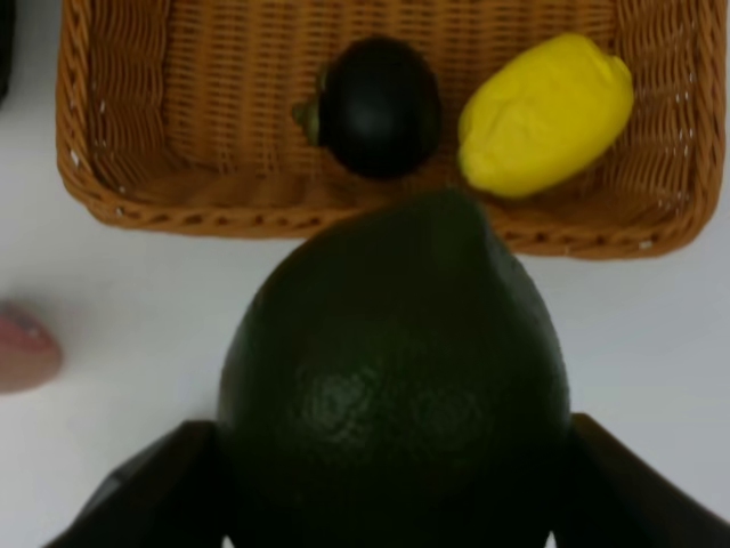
(1) which one is more distant the pink bottle or the green fruit @ (x=394, y=413)
Solution: The pink bottle.
(2) Would you mind estimating how wide the lemon @ (x=556, y=107) is? No need to be exact.
Solution: Approximately 6 cm.
(3) Depth check: which is nearer the camera, the lemon @ (x=556, y=107) or the orange-tan basket?
Solution: The lemon.
(4) Need to know how long the lemon @ (x=556, y=107) is before moving on. No need to be exact.
Solution: Approximately 9 cm.
